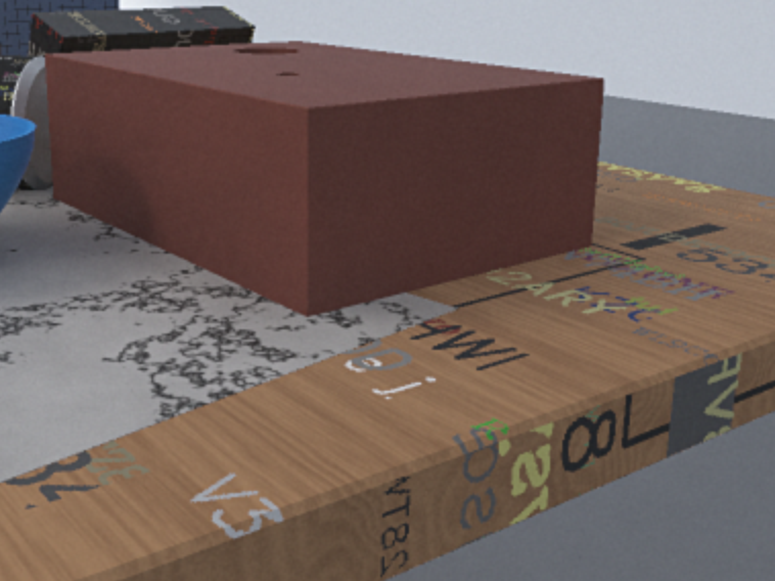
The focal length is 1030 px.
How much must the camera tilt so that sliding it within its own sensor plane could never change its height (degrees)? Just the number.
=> 72
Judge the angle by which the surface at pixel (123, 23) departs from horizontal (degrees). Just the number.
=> 21
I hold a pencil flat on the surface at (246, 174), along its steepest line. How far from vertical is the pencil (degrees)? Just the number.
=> 0
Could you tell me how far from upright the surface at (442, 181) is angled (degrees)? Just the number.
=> 0
